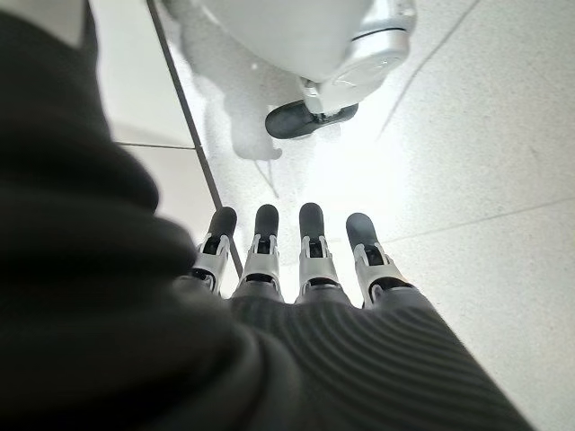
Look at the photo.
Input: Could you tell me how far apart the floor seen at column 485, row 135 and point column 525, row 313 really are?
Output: 33.8 cm
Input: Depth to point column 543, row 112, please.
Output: 42.4 cm
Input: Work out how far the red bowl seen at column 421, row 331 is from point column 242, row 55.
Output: not in view
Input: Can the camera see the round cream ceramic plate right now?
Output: no
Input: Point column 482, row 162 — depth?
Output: 45.4 cm
